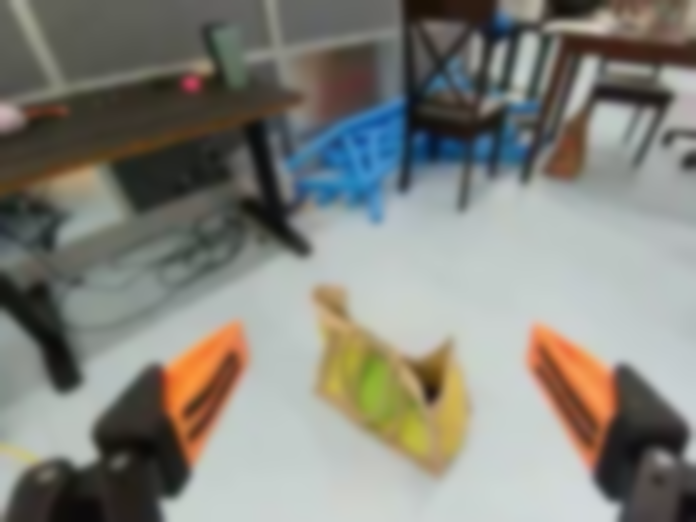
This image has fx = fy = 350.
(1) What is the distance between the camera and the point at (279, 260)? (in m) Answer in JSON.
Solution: {"answer_m": 1.56}
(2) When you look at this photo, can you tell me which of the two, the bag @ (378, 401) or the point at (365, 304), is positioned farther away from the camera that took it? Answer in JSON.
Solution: {"answer": "point at (365, 304)"}
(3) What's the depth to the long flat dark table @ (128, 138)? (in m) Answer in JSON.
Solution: {"answer_m": 0.96}
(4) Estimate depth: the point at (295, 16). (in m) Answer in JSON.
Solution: {"answer_m": 1.68}
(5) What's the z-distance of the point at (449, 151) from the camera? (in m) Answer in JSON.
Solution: {"answer_m": 2.18}
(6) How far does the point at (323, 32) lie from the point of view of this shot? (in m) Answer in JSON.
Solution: {"answer_m": 1.79}
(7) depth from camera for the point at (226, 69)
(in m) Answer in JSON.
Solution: {"answer_m": 1.25}
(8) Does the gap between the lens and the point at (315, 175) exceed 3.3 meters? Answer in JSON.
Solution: {"answer": false}
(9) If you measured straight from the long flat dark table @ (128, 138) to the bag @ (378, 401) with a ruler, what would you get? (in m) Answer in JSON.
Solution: {"answer_m": 0.94}
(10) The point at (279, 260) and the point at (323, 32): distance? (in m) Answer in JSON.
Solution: {"answer_m": 1.18}
